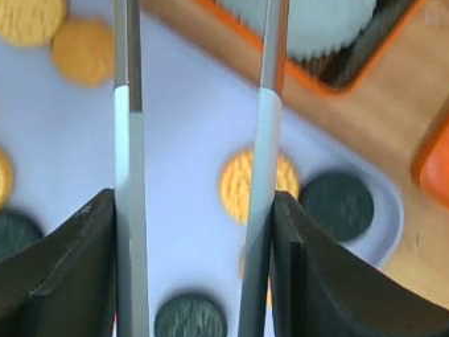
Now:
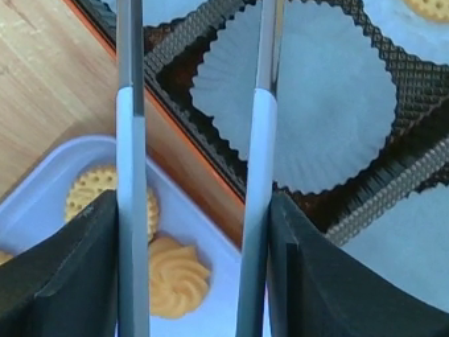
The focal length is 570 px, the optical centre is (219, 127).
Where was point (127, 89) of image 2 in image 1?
moved
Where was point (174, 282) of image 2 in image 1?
[91, 45]
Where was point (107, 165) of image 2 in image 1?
out of view
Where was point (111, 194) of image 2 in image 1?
on the gripper
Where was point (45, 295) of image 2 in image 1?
on the gripper
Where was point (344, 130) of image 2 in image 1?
out of view
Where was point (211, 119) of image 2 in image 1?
out of view
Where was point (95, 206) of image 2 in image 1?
on the gripper
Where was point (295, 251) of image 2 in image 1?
on the gripper
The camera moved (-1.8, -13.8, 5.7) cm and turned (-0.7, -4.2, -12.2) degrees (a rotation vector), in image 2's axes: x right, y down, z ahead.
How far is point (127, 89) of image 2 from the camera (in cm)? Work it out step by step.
Same point in image 1: it moved, so can't triangulate
Estimated depth ≈ 13.6 cm
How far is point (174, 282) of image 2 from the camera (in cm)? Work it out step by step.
Same point in image 1: (91, 45)
Lens distortion: small
Without the rotation = (91, 45) rotated by (0.7, 4.2, 12.2) degrees = (154, 18)
Shift in y = 18 − 282 = -264 px
Pixels from centre = 18 − 127 = -109 px
Depth = (focal length × move down − pixels from centre × move ahead) / shift = (570 × (-13.8) − (-109) × 5.7) / (-264) = (-7866 − (-621.3)) / (-264) = -7244.7 / (-264) = 27.4 cm
